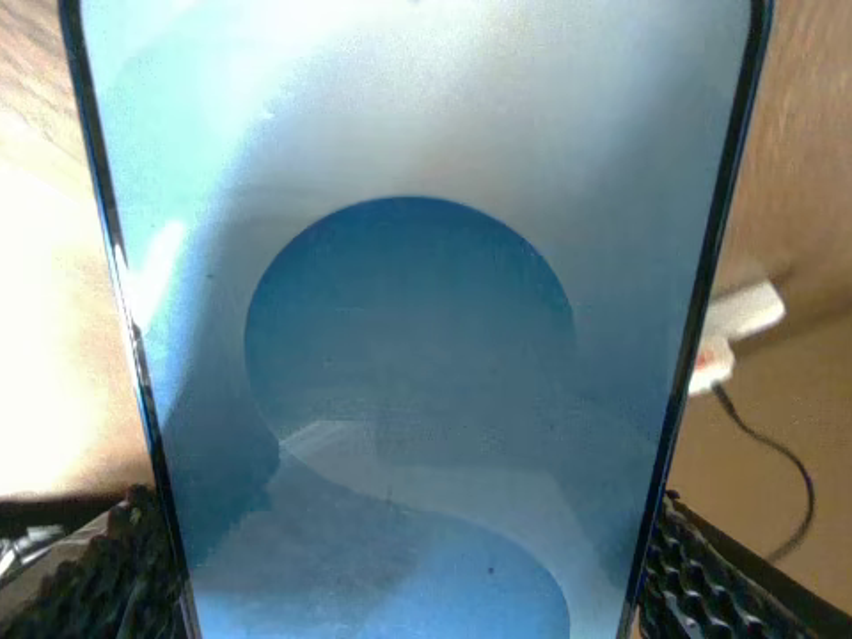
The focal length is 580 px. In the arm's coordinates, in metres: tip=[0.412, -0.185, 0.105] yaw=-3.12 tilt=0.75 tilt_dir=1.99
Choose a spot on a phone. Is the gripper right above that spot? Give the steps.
Phone: at (414, 178)
Where the gripper would land: (416, 524)
Offset right in the picture ≈ 0.012 m
Offset up in the picture ≈ 0.047 m
Picture right, in the arm's axes = (cos(yaw), sin(yaw)) = (cos(-3.12), sin(-3.12)) = (-1.000, -0.022)
Picture up, in the arm's axes = (-sin(yaw), cos(yaw)) = (0.022, -1.000)
Move = offset right · picture right + offset up · picture up = 0.012 · (-1.000, -0.022) + 0.047 · (0.022, -1.000) = (-0.011, -0.047) m
New position = tip + move = (0.412, -0.185) + (-0.011, -0.047) = (0.401, -0.232) m
Distance to move = √((-0.011)² + (-0.047)²) = 0.048 m
Lined up (within 0.02 m)? 0.048 ≥ 0.02, so no
